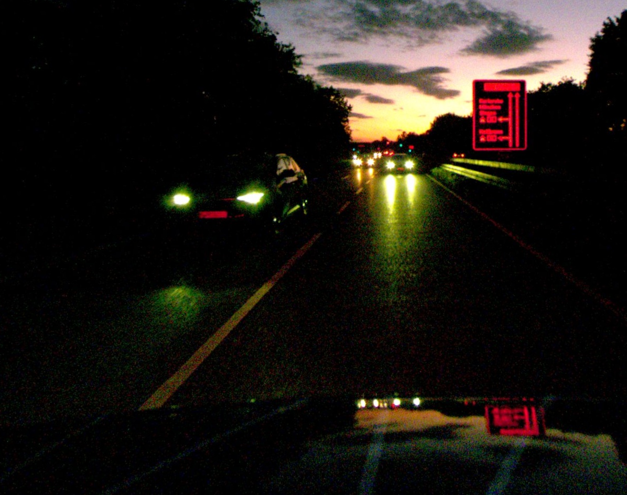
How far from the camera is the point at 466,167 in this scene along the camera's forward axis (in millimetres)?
21999

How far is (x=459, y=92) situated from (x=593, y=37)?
63.7ft

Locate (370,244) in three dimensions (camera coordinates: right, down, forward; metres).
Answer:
(1.08, -0.04, 8.83)

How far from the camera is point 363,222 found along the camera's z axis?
449 inches

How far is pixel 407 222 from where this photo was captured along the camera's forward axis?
11148 millimetres

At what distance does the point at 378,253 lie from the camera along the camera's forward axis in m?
8.01

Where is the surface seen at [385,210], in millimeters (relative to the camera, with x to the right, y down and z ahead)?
(2068, -1013, 13530)

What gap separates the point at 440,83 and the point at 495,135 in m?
3.52

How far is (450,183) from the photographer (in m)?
20.7

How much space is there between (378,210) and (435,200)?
2939mm

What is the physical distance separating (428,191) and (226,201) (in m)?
11.9

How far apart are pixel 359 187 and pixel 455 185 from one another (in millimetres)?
5523

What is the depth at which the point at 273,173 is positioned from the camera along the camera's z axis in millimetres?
10191

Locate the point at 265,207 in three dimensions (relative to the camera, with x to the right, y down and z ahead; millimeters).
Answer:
(-838, -741, 9063)

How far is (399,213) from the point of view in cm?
1258

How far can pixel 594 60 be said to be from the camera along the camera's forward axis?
31.1m

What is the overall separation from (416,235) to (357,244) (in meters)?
1.35

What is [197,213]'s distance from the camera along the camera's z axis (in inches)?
342
